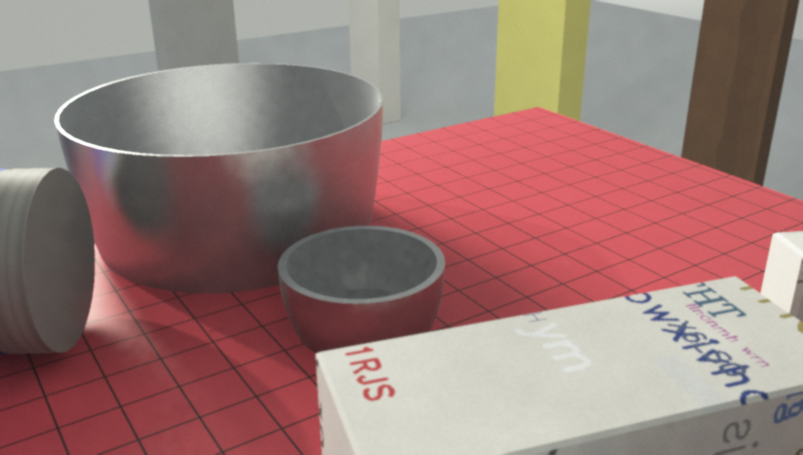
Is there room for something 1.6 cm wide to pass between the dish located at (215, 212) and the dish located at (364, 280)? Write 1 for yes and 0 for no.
0

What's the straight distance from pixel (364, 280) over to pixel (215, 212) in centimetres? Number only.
5.8

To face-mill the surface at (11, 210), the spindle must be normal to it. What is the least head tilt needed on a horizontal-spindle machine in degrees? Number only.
57

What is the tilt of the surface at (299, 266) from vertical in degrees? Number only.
5

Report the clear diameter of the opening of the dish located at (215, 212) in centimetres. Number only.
12.4

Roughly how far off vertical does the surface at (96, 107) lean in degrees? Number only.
3

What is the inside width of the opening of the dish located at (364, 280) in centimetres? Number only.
4.9

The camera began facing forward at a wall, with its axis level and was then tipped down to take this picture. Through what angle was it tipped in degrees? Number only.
25

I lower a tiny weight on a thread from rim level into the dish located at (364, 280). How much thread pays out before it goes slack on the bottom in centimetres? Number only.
2.2

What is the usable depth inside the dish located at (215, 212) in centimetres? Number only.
4.9

